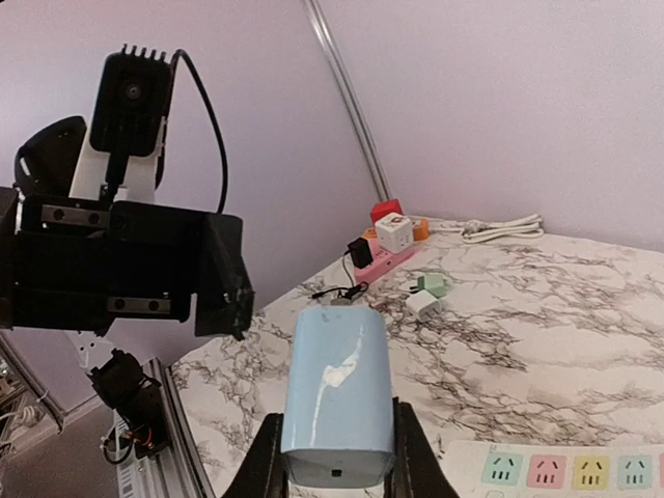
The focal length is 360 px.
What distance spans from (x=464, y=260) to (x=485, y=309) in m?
0.160

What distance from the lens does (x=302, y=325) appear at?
0.325ft

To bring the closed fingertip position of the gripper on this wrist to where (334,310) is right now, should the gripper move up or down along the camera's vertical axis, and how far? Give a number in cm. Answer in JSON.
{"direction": "up", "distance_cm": 3.4}

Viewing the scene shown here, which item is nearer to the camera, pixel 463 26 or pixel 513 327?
pixel 513 327

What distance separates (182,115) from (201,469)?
0.676 meters

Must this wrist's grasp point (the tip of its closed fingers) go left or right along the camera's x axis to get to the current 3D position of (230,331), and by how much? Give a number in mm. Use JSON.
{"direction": "left", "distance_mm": 37}

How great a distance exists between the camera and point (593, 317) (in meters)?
0.380

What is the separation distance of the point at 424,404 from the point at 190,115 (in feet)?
2.325

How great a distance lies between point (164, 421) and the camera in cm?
51.6

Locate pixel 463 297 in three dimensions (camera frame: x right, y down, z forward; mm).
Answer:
(227, 82, 549)

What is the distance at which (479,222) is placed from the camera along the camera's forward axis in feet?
2.246

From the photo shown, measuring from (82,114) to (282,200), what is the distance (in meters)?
0.511

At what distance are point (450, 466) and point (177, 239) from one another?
0.304m

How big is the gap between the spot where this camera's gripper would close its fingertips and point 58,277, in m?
0.149

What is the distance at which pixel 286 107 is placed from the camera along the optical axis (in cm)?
83.8

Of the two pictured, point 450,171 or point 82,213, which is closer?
point 82,213

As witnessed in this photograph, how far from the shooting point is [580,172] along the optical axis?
50.1 cm

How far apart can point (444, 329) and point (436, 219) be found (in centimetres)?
42.0

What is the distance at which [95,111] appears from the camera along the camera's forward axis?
0.143 m

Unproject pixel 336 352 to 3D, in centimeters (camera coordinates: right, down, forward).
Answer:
(0.3, 2.7, 8.9)

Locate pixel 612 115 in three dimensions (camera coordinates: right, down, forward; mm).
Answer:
(448, -202, 402)

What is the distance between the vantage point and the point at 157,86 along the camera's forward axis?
15.1 centimetres

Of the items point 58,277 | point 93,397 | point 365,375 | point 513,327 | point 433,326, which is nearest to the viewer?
point 365,375

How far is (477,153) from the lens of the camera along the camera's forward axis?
0.679m

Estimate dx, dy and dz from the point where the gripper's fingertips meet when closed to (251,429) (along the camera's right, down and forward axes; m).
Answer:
(-0.103, 0.208, 0.366)

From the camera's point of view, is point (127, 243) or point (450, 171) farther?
point (450, 171)

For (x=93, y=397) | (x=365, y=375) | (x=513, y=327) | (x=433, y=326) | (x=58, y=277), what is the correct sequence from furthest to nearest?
(x=93, y=397) → (x=433, y=326) → (x=513, y=327) → (x=58, y=277) → (x=365, y=375)
